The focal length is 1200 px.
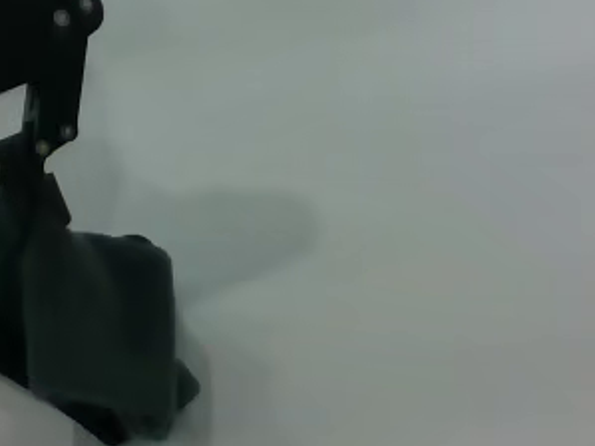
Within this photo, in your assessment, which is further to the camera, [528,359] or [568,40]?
[568,40]

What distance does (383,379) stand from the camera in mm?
420

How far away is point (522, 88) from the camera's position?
58.0cm

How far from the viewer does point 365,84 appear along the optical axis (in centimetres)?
57.7

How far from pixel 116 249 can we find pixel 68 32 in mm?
85

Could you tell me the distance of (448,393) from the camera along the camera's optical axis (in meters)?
0.417

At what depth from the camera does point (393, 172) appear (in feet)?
1.704

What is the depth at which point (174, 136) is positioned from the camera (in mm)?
533

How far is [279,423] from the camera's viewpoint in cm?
40.0

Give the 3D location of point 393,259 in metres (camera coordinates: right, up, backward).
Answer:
(0.037, -0.014, -0.472)

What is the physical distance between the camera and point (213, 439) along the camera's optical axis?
392 mm

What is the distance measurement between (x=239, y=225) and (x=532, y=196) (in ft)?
0.408

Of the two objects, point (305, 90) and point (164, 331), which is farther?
point (305, 90)

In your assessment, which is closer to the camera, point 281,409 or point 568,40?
point 281,409

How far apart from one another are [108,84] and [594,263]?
0.774 feet

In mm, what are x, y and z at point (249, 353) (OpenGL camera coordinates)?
(-17, -46, -425)

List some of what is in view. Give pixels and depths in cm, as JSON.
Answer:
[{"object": "bunched cloth", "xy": [70, 331], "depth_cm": 36.7}]

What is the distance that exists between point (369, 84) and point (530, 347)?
0.184 m
